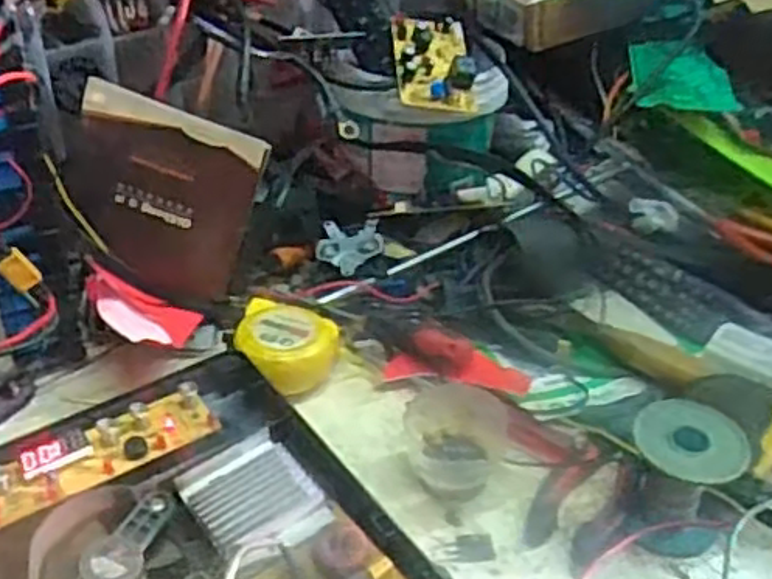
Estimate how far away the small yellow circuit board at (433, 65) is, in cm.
67.3
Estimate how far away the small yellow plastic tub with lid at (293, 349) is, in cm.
62.8
